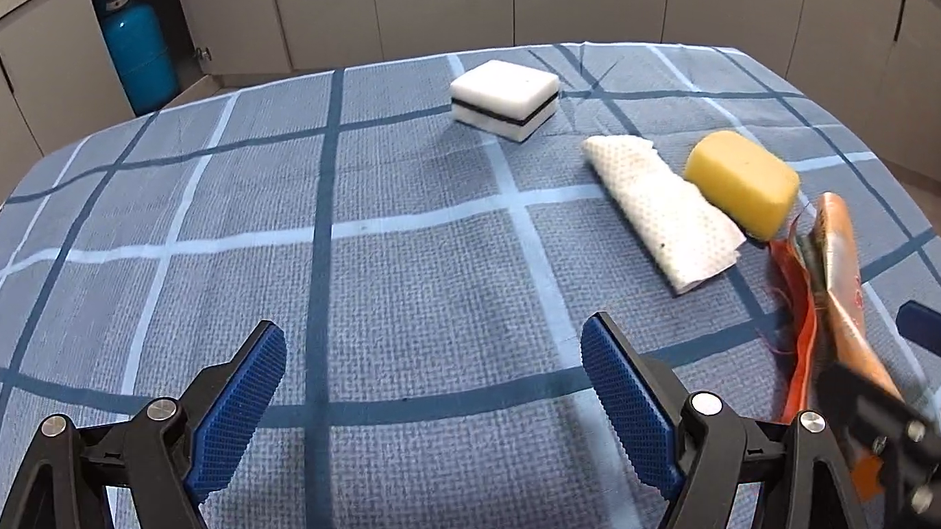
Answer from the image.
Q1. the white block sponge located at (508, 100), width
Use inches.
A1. The width across the white block sponge located at (508, 100) works out to 2.8 in.

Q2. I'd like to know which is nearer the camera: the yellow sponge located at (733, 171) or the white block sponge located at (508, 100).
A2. Measured from the camera, the closer of the yellow sponge located at (733, 171) and the white block sponge located at (508, 100) is the yellow sponge.

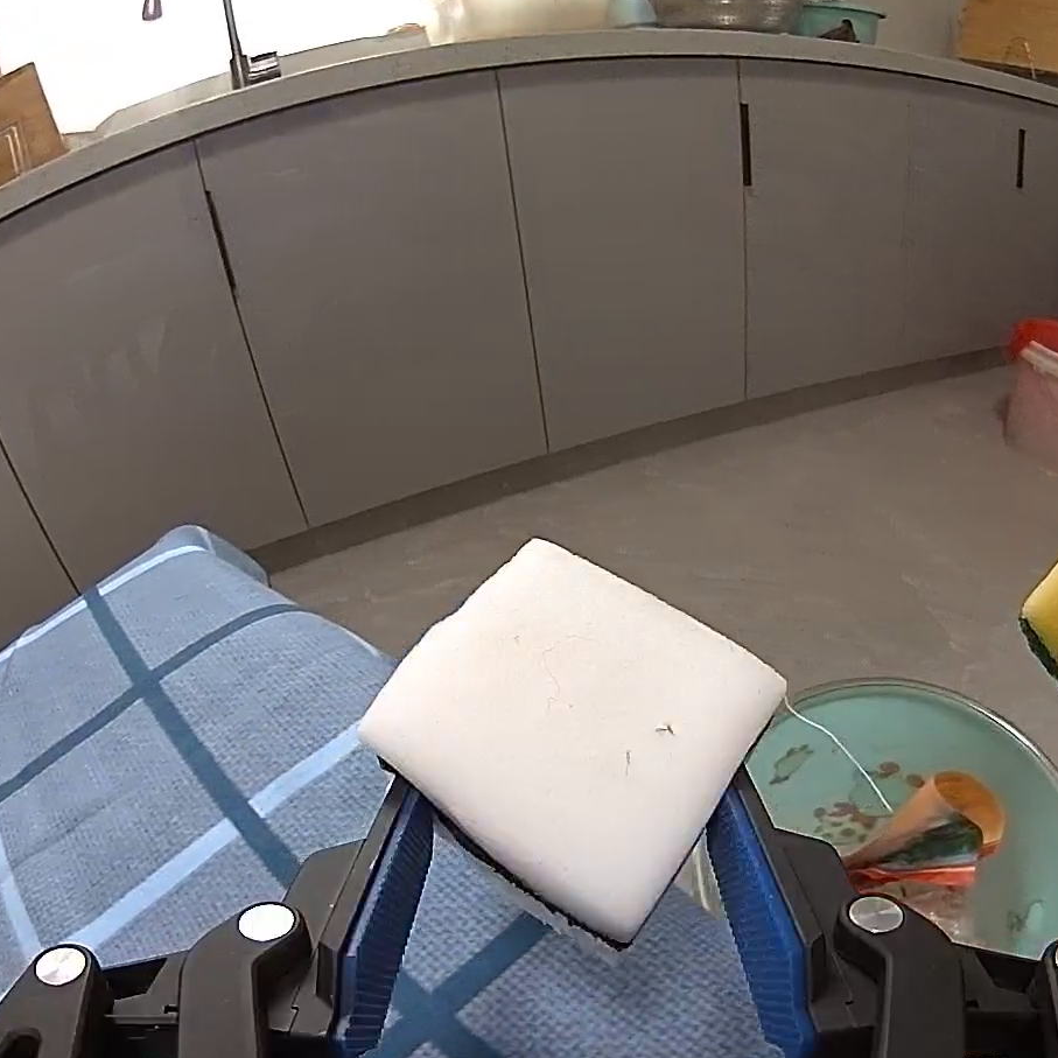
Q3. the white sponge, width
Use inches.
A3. The width across the white sponge works out to 2.2 in.

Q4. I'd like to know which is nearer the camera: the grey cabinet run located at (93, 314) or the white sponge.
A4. Measured from the camera, the closer of the grey cabinet run located at (93, 314) and the white sponge is the white sponge.

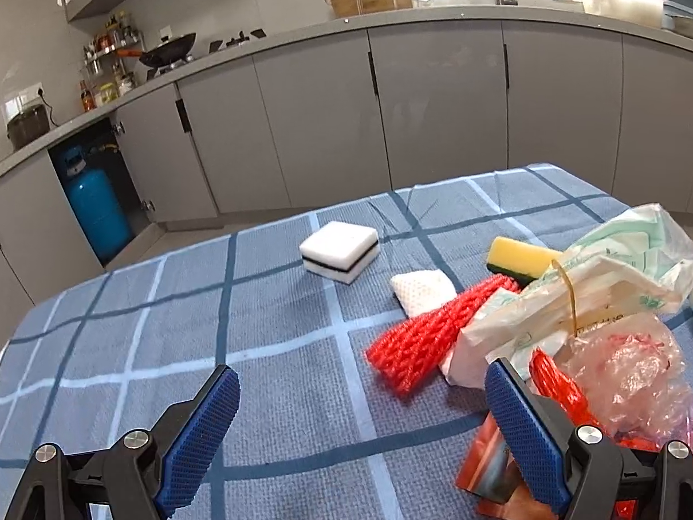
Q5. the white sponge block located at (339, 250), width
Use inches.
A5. The width across the white sponge block located at (339, 250) works out to 2.7 in.

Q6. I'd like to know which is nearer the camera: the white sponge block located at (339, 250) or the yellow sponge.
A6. Measured from the camera, the closer of the white sponge block located at (339, 250) and the yellow sponge is the yellow sponge.

